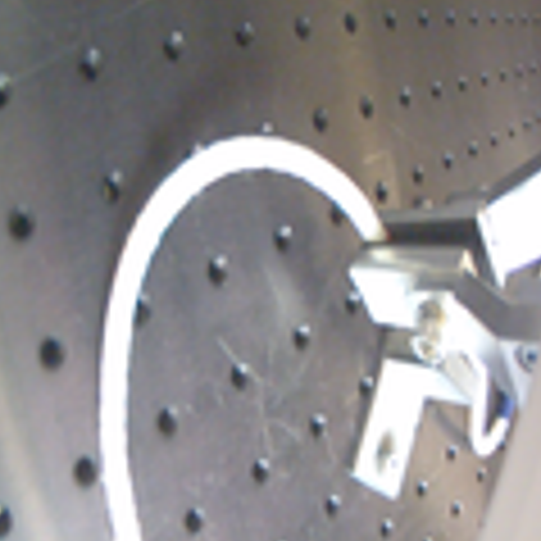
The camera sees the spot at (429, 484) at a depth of one hundred ninety-one millimetres.
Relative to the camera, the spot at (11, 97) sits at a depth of ninety-eight millimetres.
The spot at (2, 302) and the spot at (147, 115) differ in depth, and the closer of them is the spot at (2, 302).
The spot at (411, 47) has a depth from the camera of one hundred eighty-four millimetres.
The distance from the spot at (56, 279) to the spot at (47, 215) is eleven millimetres.
